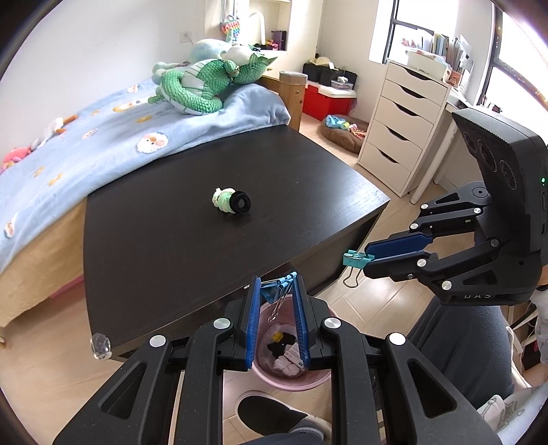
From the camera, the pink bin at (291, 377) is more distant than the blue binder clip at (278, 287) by thirteen inches.
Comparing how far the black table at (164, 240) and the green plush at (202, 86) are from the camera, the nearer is the black table.
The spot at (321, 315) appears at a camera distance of three inches.
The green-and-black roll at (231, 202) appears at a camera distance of thirteen inches.
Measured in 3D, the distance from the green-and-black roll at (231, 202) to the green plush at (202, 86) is seventeen inches.
